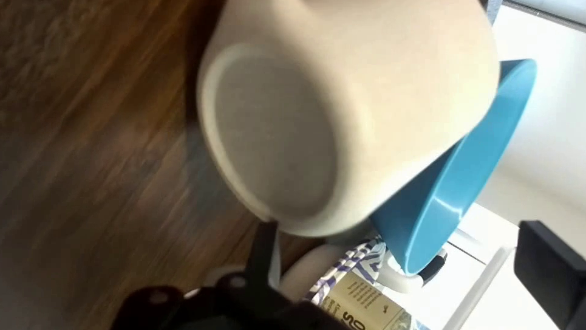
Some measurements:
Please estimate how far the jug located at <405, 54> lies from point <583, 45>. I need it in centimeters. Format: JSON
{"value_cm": 127.6}
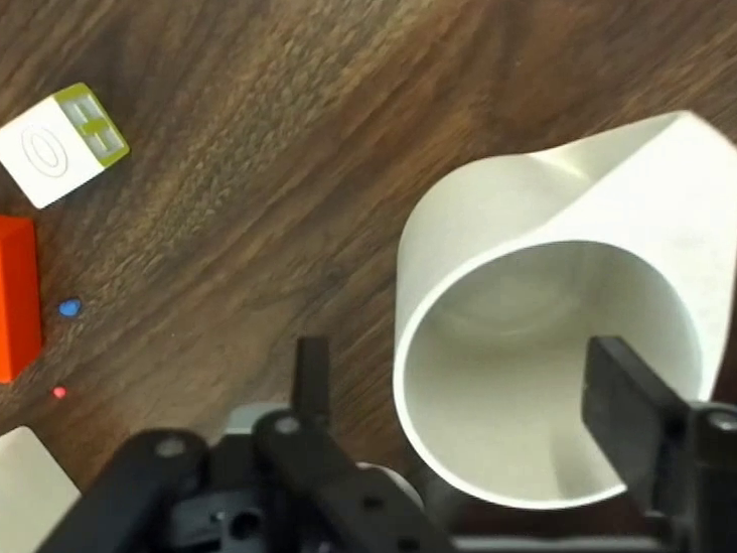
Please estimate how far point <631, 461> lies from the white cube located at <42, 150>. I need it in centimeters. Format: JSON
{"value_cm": 21.5}
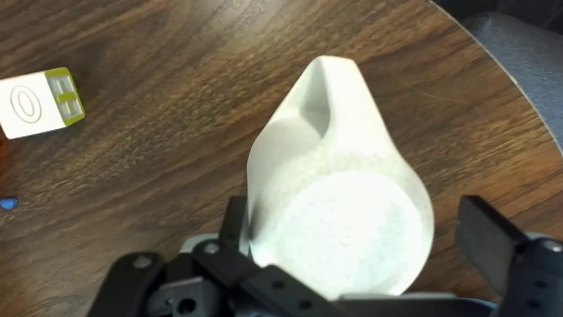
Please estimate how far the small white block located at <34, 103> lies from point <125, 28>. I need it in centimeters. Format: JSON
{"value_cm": 6.5}
